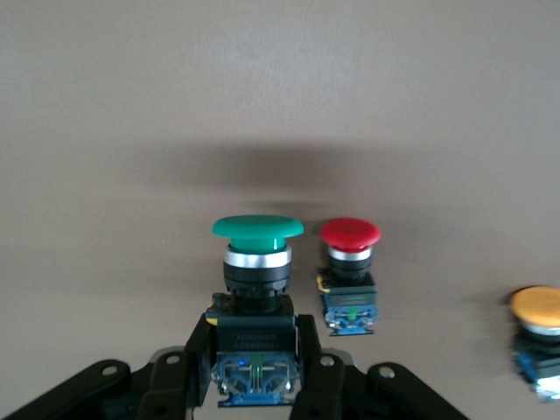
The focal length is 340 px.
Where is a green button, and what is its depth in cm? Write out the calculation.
Position in the image: (255, 234)
Edge pixels: (216, 234), (298, 234)
Span in pixels = 298 - 216 = 82 px
Real span ≈ 3.4 cm
Depth = focal length × real span / span in pixels = 340 × 3.4 / 82 = 14.1 cm
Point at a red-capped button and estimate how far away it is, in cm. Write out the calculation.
Position in the image: (346, 234)
Edge pixels: (320, 235), (381, 235)
Span in pixels = 381 - 320 = 61 px
Real span ≈ 3.9 cm
Depth = focal length × real span / span in pixels = 340 × 3.9 / 61 = 21.7 cm
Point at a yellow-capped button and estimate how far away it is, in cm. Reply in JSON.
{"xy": [535, 305], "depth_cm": 23.7}
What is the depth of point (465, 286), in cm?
25.5
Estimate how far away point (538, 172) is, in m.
0.229
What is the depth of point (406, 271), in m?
0.253
